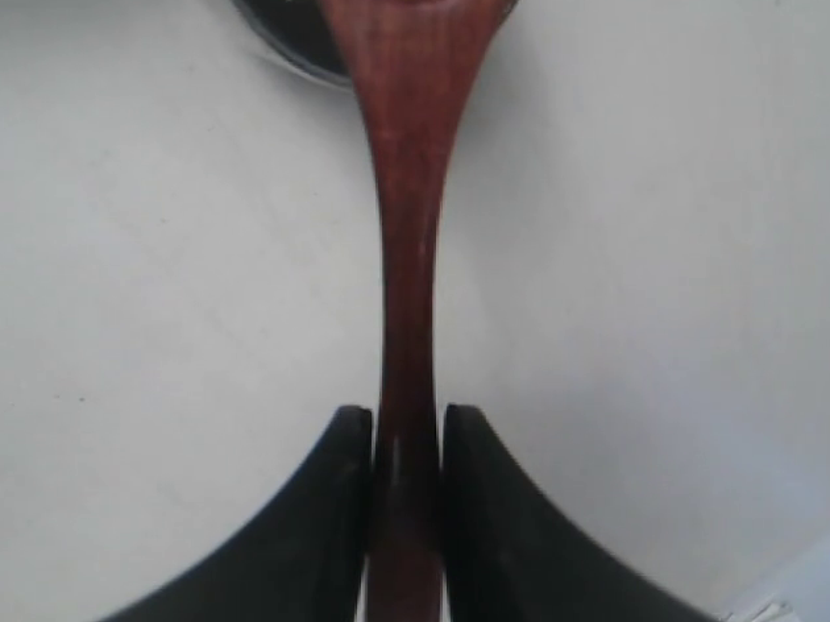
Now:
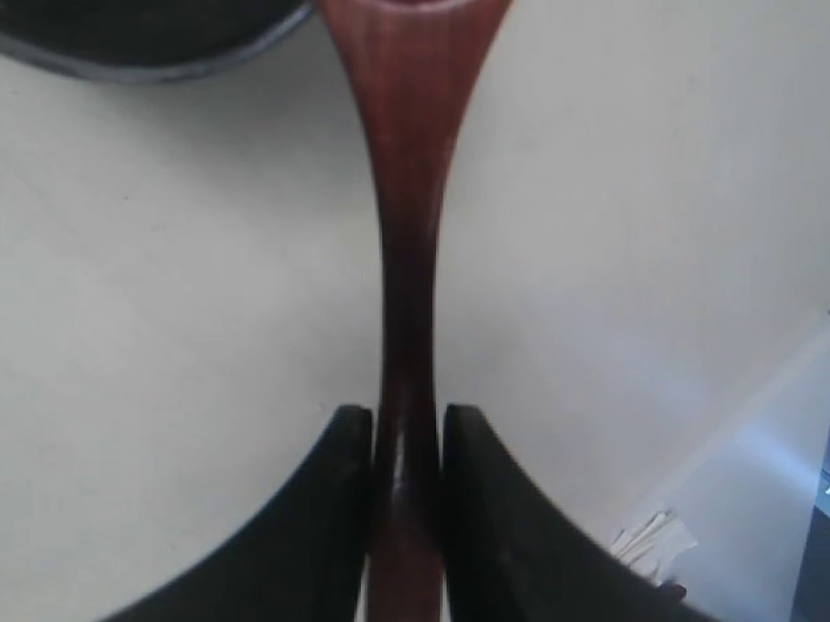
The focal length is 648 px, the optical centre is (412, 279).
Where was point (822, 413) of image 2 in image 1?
out of view
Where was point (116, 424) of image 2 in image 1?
[279, 383]
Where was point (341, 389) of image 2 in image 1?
[457, 390]
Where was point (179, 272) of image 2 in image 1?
[344, 262]
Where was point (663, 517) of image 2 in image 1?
[777, 608]
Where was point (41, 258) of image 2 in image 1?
[252, 237]
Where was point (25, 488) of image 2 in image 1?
[207, 422]
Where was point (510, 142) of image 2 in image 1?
[625, 187]
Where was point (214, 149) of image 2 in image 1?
hidden
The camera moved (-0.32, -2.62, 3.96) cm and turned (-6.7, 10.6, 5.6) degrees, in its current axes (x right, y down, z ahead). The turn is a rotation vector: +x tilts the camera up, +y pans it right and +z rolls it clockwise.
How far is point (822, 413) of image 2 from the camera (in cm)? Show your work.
Same point in image 1: out of view, so can't triangulate
Depth ≈ 65.7 cm
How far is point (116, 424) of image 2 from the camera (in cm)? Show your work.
Same point in image 1: (279, 383)
Lens distortion: small
With the camera's turn undone = (279, 383) rotated by (6.7, -10.6, -5.6) degrees = (158, 329)
Shift in y = 329 - 424 = -95 px
Pixels from centre = 329 - 279 = 50 px
Depth = (focal length * move down - pixels from centre * move ahead) / shift = (648 * (-2.62) - 50 * 3.96) / (-95) = (-1697.76 - 198) / (-95) = -1895.76 / (-95) = 20.0 cm
